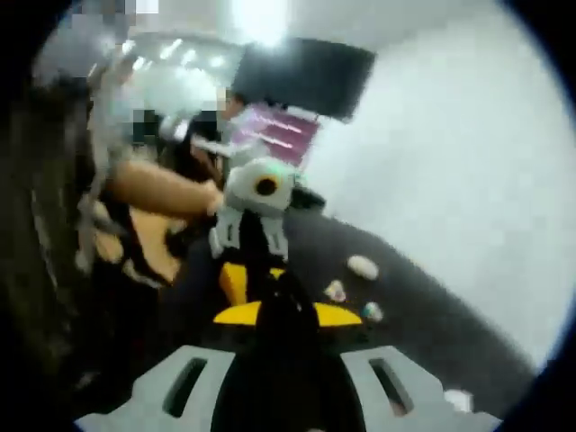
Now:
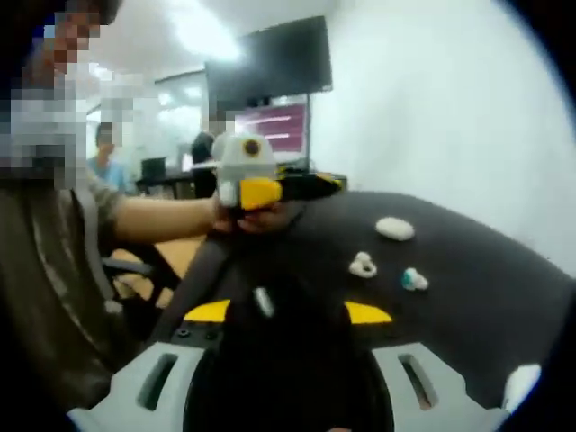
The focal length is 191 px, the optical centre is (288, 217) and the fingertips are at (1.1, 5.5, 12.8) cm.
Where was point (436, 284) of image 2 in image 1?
[389, 320]
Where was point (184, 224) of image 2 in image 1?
[175, 205]
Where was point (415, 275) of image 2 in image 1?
[373, 309]
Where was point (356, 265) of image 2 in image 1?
[330, 291]
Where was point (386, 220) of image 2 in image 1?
[356, 259]
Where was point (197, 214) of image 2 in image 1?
[189, 198]
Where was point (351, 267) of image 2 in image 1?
[326, 291]
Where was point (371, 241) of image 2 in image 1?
[342, 272]
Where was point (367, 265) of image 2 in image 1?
[339, 293]
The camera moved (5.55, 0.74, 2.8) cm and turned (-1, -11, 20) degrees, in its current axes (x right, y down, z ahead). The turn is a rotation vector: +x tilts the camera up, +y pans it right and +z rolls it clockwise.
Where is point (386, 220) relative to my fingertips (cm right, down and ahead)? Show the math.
In image 1: (356, 259)
Lens distortion: small
Corrected for the turn = (356, 259) rotated by (1, 11, -20) degrees = (411, 225)
Parallax in x = 411 - 386 = 25 px
Pixels from centre = 411 - 288 = 123 px
Depth = (focal length * move right - pixels from centre * move ahead) / parallax = (191 * 5.55 - 123 * 2.8) / 25 = (1060.05 - 344.4) / 25 = 715.65 / 25 = 28.6 cm
Right of the camera: about 16.2 cm
Down from the camera: about 0.6 cm
From the fingertips = (right, down, depth) - fingertips = (16.2, 0.6, 28.6) - (1.1, 5.5, 12.8) = (15.1, -4.9, 15.8) cm
Would closing now pinch that exact spot? no
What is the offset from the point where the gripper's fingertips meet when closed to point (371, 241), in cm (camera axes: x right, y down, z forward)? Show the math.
In image 1: (342, 272)
Lens distortion: small
Corrected for the turn = (342, 272) rotated by (1, 11, -20) degrees = (400, 243)
Parallax in x = 400 - 371 = 29 px
Pixels from centre = 400 - 288 = 112 px
Depth = (focal length * move right - pixels from centre * move ahead) / parallax = (191 * 5.55 - 112 * 2.8) / 29 = (1060.05 - 313.6) / 29 = 746.45 / 29 = 25.7 cm
Right of the camera: about 12.0 cm
Down from the camera: about 3.5 cm
From the fingertips = (right, down, depth) - fingertips = (12.0, 3.5, 25.7) - (1.1, 5.5, 12.8) = (10.9, -2.0, 12.9) cm
Would closing now pinch that exact spot? no
